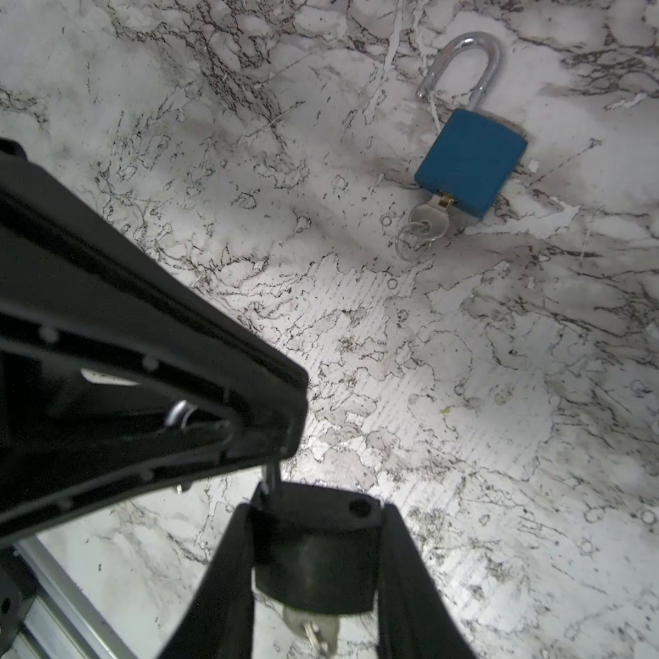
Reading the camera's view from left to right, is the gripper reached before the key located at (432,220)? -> yes
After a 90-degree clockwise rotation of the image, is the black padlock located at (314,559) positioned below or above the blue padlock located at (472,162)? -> above
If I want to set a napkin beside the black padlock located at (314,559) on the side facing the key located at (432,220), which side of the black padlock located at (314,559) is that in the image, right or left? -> right
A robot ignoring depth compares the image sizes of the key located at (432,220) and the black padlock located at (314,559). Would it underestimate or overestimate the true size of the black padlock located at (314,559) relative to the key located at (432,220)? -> overestimate
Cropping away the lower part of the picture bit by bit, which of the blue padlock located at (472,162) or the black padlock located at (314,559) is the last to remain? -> the blue padlock
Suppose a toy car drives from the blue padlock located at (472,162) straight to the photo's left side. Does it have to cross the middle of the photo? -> yes
